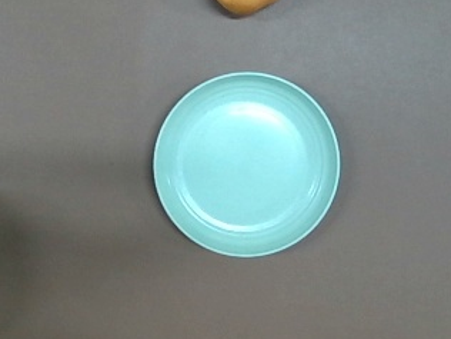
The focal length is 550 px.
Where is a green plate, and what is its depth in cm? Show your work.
Location: (247, 165)
Opposite edges: (153, 164), (340, 164)
Size in the image = 340 − 153 = 187 px
Real size ≈ 19.8 cm
Depth = focal length × real size / size in the image = 550 × 19.8 / 187 = 58.2 cm
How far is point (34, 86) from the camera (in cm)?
59.8
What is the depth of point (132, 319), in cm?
63.4
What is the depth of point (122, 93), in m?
0.60
